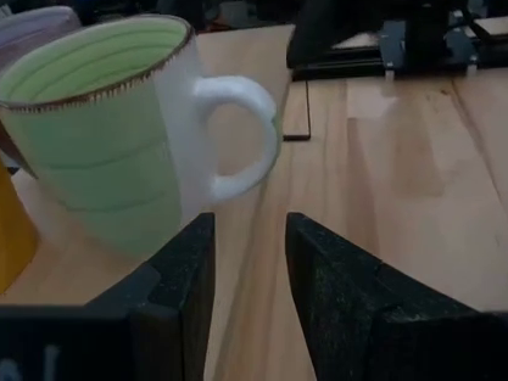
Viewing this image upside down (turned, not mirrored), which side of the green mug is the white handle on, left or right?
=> Left
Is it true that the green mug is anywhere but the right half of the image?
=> Yes
